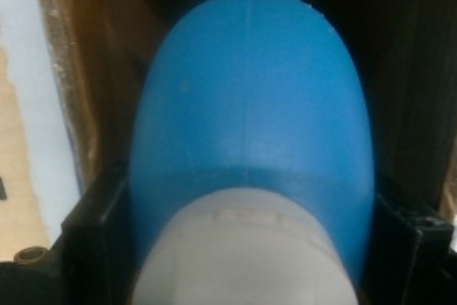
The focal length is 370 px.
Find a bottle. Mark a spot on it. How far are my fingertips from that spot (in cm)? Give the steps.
Where the fingertips would meet: pixel (233, 199), depth ≈ 11.4 cm
Bottle: pixel (253, 160), depth ≈ 7.3 cm
Forward = object depth - fingertip depth = 7.3 - 11.4 = -4.1 cm
Right of the fingertips ≈ 0.1 cm
Down from the fingertips ≈ -1.0 cm
Straight-line distance = √(forward² + right² + down²) = √((-4.1)² + 0.1² + (-1.0)²) = 4.2 cm
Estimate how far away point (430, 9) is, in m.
0.097
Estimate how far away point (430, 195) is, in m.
0.079
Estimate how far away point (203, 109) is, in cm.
7.6
